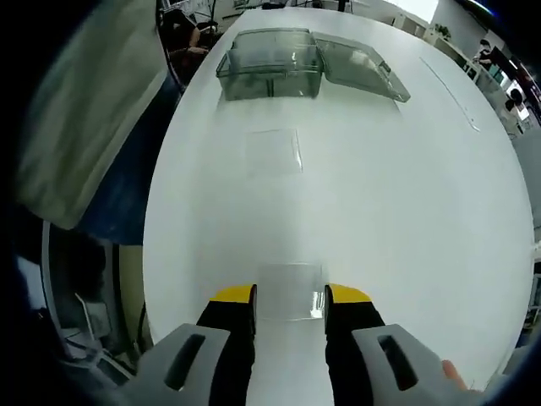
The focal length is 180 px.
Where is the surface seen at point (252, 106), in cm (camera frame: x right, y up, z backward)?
(-3.7, 11.4, -18.1)

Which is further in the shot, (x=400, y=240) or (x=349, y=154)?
(x=349, y=154)

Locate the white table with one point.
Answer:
(439, 194)

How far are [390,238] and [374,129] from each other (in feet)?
0.400

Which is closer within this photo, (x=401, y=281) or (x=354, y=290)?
(x=354, y=290)

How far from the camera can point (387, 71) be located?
0.592ft

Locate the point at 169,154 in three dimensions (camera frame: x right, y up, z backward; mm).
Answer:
(-130, 58, -166)

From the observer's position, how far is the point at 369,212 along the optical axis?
145 mm

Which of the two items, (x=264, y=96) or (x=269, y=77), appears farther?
(x=264, y=96)

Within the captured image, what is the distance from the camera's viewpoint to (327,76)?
153 mm

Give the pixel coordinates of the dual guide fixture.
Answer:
[269,63]

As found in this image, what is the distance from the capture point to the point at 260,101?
0.184 metres

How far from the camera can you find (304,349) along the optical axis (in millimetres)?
112

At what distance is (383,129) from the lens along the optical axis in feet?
0.568

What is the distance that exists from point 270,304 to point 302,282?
0.031m

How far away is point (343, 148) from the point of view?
0.538 ft

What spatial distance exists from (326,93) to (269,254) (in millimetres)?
198

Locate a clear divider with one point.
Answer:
[290,292]

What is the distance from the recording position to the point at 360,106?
0.600 feet

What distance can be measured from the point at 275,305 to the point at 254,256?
0.141 ft
